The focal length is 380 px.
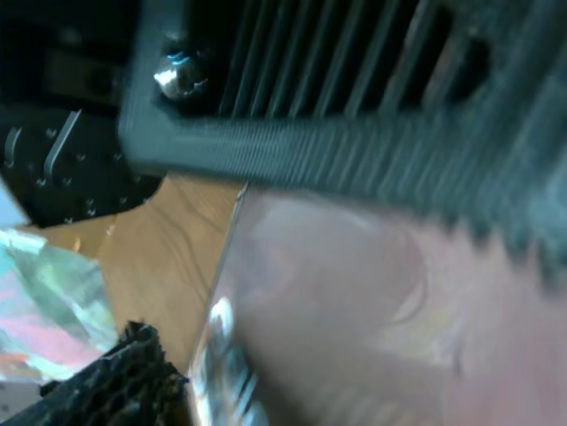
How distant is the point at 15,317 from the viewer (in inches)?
35.20

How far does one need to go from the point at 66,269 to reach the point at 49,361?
0.256 meters

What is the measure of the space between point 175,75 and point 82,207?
0.133 meters

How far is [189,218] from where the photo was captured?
63.8 centimetres

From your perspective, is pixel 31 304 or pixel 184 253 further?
pixel 31 304

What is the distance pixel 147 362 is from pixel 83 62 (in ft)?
0.220

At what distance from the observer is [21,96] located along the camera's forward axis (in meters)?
0.080

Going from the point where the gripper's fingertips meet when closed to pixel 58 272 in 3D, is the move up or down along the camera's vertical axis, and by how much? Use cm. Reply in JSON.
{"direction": "down", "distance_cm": 10.2}

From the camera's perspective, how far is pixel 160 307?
1.953 ft

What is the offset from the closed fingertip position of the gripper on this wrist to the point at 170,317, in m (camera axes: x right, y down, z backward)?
(-0.167, 0.116, -0.466)

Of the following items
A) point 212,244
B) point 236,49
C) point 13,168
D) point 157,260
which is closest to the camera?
point 236,49

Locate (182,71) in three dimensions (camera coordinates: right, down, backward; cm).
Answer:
(-1.6, -2.2, -6.2)

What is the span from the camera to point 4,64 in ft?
0.245

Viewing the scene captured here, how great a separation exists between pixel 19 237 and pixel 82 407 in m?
0.930

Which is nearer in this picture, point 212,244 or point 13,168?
point 13,168

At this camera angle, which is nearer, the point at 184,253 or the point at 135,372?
the point at 135,372

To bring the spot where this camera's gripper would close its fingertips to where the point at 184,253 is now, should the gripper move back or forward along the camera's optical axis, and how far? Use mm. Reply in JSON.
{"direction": "forward", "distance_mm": 510}

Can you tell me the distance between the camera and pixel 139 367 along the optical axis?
0.087 metres

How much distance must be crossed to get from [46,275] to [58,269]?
0.087ft

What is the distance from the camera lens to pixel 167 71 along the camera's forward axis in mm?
63

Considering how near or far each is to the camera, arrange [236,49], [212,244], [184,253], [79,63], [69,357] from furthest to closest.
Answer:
[69,357]
[184,253]
[212,244]
[79,63]
[236,49]

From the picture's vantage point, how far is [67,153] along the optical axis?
159 mm

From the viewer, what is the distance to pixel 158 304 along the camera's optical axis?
602 mm

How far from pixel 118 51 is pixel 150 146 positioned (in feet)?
0.081

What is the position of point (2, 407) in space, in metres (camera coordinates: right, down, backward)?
(-0.234, 0.163, -0.333)

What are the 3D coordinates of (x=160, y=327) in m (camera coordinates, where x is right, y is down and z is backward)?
(-0.180, 0.168, -0.573)

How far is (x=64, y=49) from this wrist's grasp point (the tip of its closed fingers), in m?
0.084
